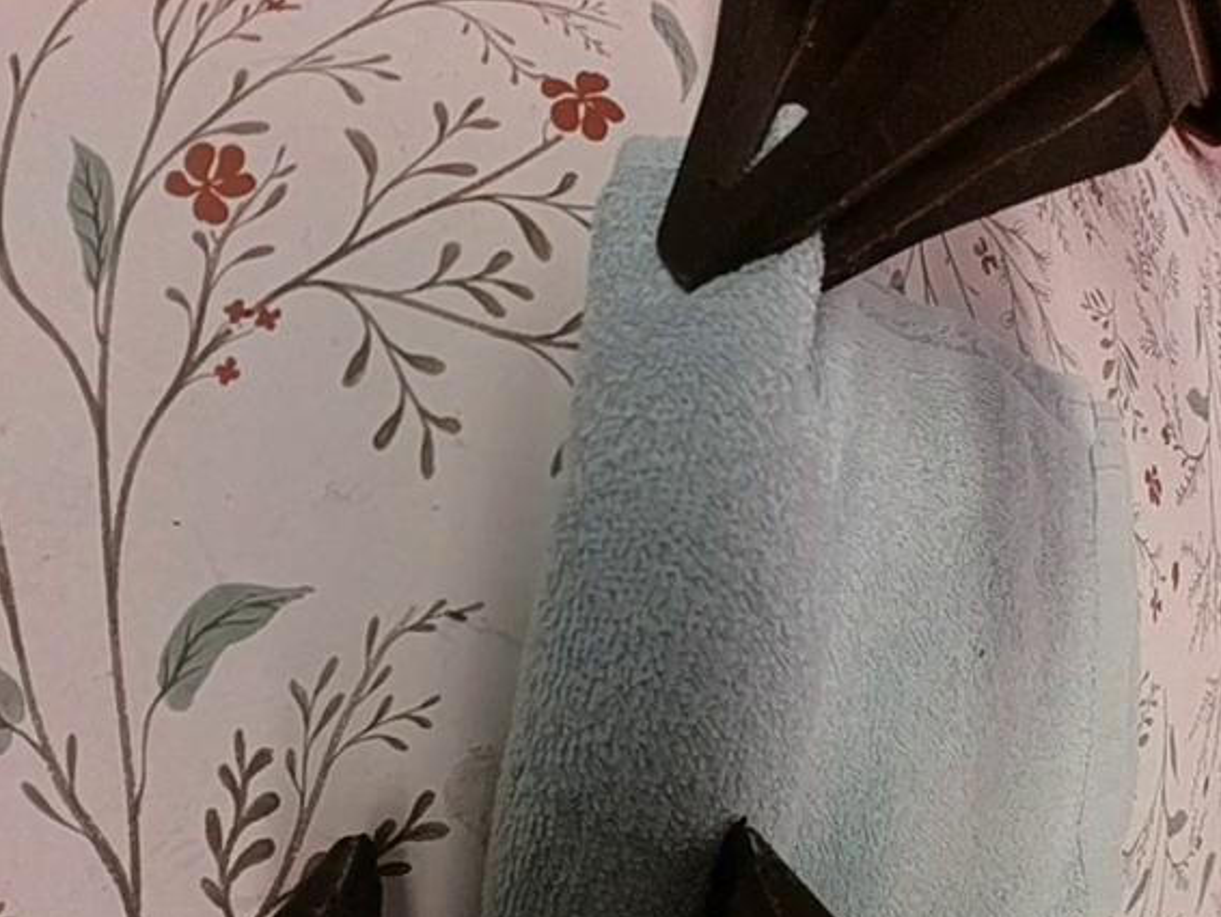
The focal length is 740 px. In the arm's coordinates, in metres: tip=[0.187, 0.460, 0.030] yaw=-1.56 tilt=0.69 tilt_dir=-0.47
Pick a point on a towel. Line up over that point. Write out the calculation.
Towel: pixel (838, 613)
Spot straight below the gripper: (545, 868)
Gap right in the picture ~ 0.065 m
Gap up in the picture ~ 0.033 m
Picture right, in the arm's axes = (cos(yaw), sin(yaw)) = (cos(-1.56), sin(-1.56)) = (0.011, -1.000)
Picture up, in the arm's axes = (-sin(yaw), cos(yaw)) = (1.000, 0.011)
Move = gap right * picture right + gap up * picture up = 0.065 * (0.011, -1.000) + 0.033 * (1.000, 0.011) = (0.034, -0.065) m
New position = tip + move = (0.187, 0.460) + (0.034, -0.065) = (0.221, 0.395) m
Distance to move = sqrt(0.034**2 + (-0.065)**2) = 0.073 m
Lined up to begin with (within 0.02 m)? 0.073 >= 0.02, so no
